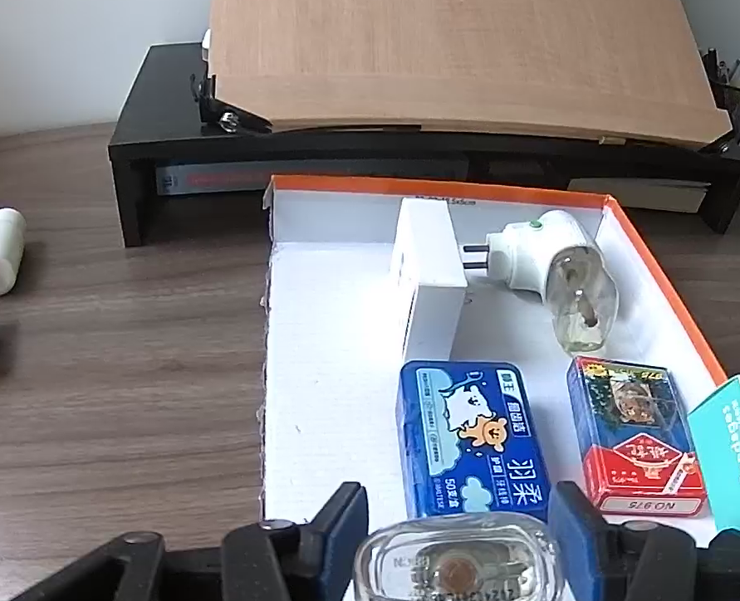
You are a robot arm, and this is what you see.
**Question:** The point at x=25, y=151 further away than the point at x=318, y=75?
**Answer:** Yes

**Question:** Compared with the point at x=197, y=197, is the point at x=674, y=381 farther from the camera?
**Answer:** No

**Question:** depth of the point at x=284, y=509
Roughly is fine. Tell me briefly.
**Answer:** Roughly 263 mm from the viewpoint.

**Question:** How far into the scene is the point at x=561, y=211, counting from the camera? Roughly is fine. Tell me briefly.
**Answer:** Estimated at 385 mm.

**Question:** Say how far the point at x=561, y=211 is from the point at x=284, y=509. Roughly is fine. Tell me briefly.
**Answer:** About 252 mm.

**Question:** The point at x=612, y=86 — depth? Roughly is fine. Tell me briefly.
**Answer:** Roughly 422 mm from the viewpoint.

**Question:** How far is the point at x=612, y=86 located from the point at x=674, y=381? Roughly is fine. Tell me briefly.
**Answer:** Close to 233 mm.

